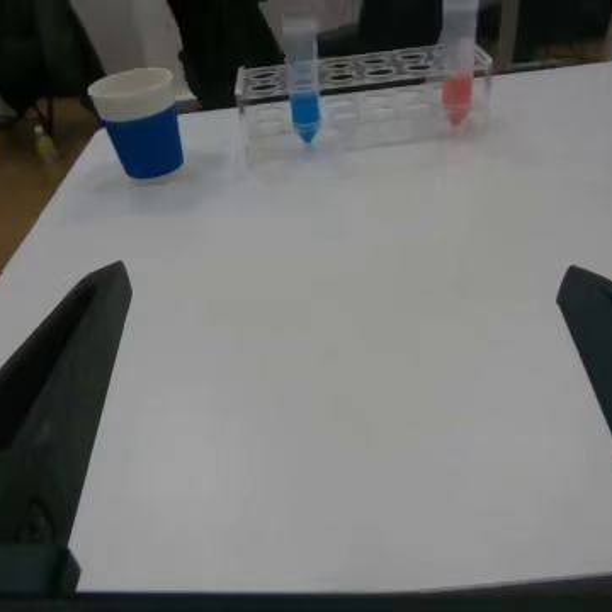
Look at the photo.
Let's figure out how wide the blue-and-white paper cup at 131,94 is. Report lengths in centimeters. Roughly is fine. About 6 centimeters.
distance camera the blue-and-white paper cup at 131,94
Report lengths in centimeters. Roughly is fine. About 48 centimeters.
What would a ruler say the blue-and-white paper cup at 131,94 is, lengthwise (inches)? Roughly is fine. About 4 inches.
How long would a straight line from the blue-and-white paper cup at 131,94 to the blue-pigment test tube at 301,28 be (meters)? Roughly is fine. About 0.16 meters.
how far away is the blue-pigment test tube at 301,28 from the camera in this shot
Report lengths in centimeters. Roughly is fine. About 48 centimeters.
